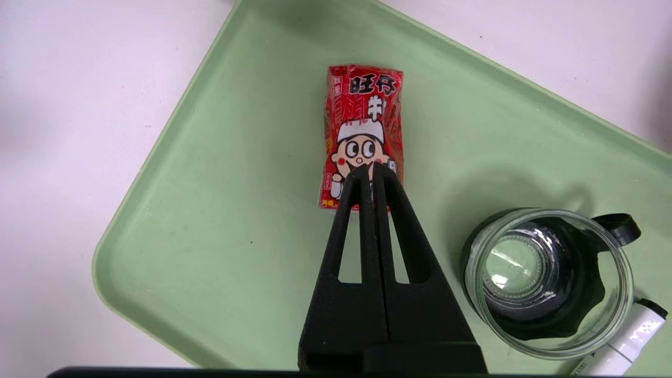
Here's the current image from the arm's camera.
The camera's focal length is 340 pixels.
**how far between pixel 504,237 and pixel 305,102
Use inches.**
~6.3 inches

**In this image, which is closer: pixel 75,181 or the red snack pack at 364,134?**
The red snack pack at 364,134 is closer.

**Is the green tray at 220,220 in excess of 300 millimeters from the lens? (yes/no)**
No

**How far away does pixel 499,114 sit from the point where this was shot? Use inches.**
8.8 inches or so.

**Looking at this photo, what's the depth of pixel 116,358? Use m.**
0.240 meters or so.

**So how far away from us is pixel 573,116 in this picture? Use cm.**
The depth is 21.8 centimeters.

